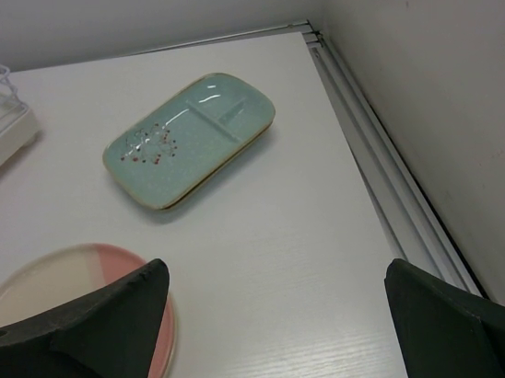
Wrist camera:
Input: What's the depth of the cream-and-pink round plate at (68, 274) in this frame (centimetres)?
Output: 39.3
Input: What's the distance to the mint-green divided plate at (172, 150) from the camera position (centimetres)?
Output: 47.3
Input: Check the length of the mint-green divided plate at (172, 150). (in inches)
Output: 8.6
